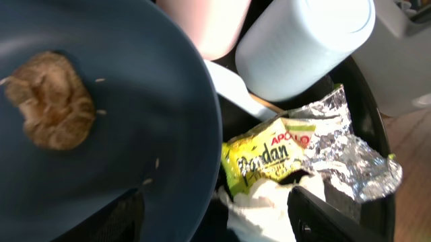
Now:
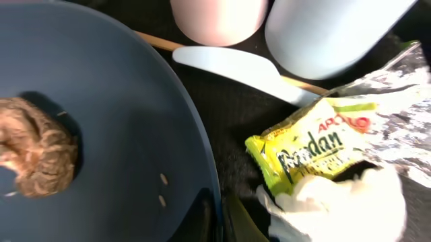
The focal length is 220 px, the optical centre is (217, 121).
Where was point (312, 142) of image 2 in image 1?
[265, 152]
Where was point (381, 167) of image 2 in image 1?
[313, 175]
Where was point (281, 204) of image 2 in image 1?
[238, 201]
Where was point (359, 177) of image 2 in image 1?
[297, 182]
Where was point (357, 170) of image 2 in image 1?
[296, 176]
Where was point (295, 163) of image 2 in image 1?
[251, 168]
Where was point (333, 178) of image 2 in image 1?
[279, 182]
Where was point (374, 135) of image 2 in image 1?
[310, 150]
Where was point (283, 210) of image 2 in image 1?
[240, 206]
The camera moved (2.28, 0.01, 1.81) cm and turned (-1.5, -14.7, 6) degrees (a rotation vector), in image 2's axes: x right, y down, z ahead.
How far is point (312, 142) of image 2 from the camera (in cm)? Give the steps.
Same point in image 1: (265, 152)
Lens distortion: small
With the camera's turn undone = (265, 152) rotated by (1.5, 14.7, -6) degrees = (332, 140)
Parallax in x = 332 − 312 = 20 px
Pixels from centre = 332 − 217 = 115 px
Depth = (focal length × move right − pixels from centre × move ahead) ÷ parallax = (220 × 2.28 − 115 × 1.81) ÷ 20 = (501.6 − 208.15) ÷ 20 = 293.45 ÷ 20 = 14.7 cm
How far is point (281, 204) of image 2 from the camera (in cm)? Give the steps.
Same point in image 1: (238, 201)
Lens distortion: small
With the camera's turn undone = (238, 201) rotated by (1.5, 14.7, -6) degrees = (306, 194)
Parallax in x = 306 − 281 = 25 px
Pixels from centre = 306 − 217 = 89 px
Depth = (focal length × move right − pixels from centre × move ahead) ÷ parallax = (220 × 2.28 − 89 × 1.81) ÷ 25 = (501.6 − 161.09) ÷ 25 = 340.51 ÷ 25 = 13.6 cm
